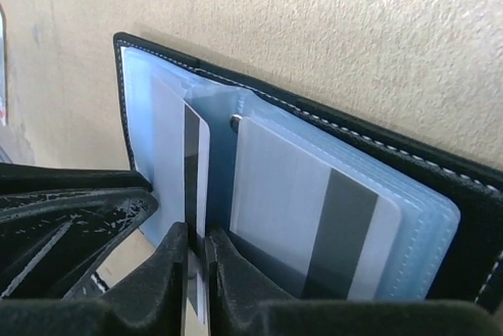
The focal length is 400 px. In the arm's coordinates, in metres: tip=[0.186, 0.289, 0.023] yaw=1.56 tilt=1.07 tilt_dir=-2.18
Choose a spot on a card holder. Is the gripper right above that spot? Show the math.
Card holder: pixel (476, 271)
Spot straight below the gripper: (224, 221)
Error right in the image ≈ 0.087 m
Error up in the image ≈ 0.025 m (measured in the arm's xy plane; from this camera angle, the point appears below the landing spot)
Image right, in the arm's axes = (cos(yaw), sin(yaw)) = (cos(1.56), sin(1.56)) = (0.011, 1.000)
Image up, in the arm's axes = (-sin(yaw), cos(yaw)) = (-1.000, 0.011)
Move = error right × image right + error up × image up = 0.087 × (0.011, 1.000) + 0.025 × (-1.000, 0.011) = (-0.024, 0.087) m
New position = tip + move = (0.186, 0.289) + (-0.024, 0.087) = (0.162, 0.376) m
Distance to move = √((-0.024)² + 0.087²) = 0.090 m
Lined up (within 0.02 m)? 0.090 ≥ 0.02, so no
